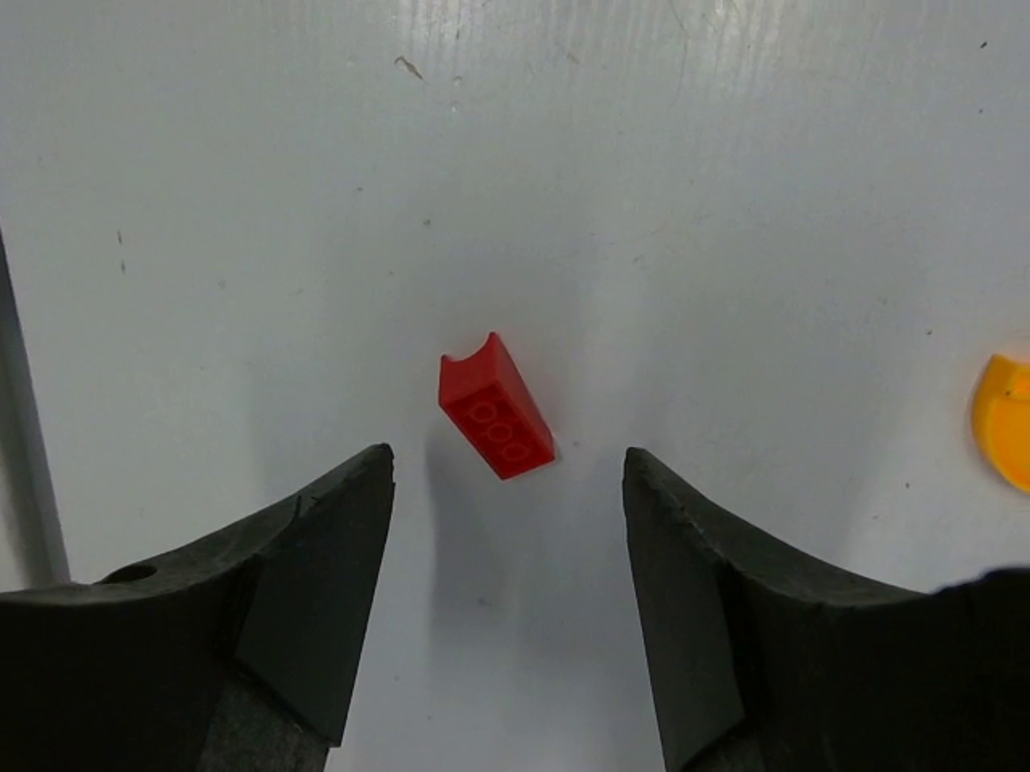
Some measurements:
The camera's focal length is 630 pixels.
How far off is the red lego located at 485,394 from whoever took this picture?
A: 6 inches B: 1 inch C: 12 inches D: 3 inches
A
